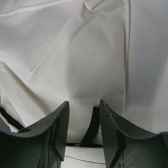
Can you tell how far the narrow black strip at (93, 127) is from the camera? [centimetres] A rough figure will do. 15 cm
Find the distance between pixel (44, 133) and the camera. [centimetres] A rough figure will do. 7 cm
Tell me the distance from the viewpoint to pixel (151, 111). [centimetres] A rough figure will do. 14 cm
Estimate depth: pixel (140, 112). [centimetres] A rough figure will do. 14 cm
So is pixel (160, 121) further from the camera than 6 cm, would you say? Yep
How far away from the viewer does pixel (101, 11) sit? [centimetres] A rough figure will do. 13 cm
